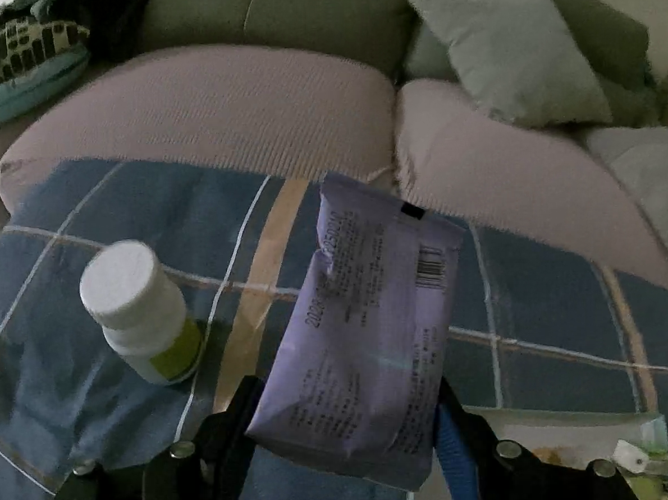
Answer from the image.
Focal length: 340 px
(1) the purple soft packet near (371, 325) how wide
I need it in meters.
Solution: That'd be about 0.052 m.
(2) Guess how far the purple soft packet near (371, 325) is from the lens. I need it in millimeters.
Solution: It's roughly 111 mm from the lens.
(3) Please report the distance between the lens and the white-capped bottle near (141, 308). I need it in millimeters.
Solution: 157 mm, roughly.
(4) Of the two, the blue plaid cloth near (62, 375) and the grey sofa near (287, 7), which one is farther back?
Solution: The grey sofa is farther.
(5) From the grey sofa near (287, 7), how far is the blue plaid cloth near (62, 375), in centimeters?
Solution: Roughly 88.4 cm.
